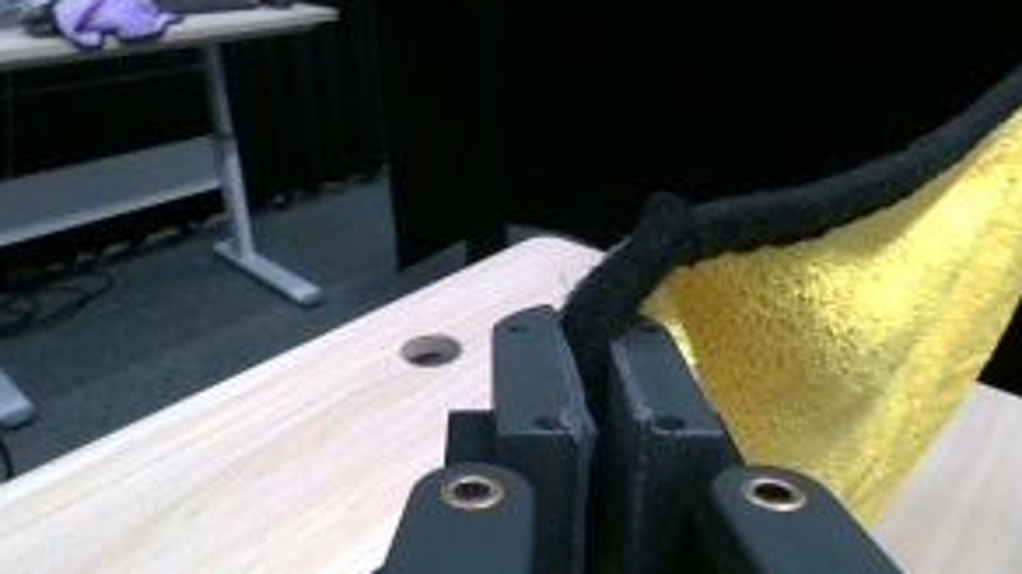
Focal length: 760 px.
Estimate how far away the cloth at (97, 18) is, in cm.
160.3
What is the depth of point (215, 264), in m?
2.378
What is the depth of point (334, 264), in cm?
241.7
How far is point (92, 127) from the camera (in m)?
2.252
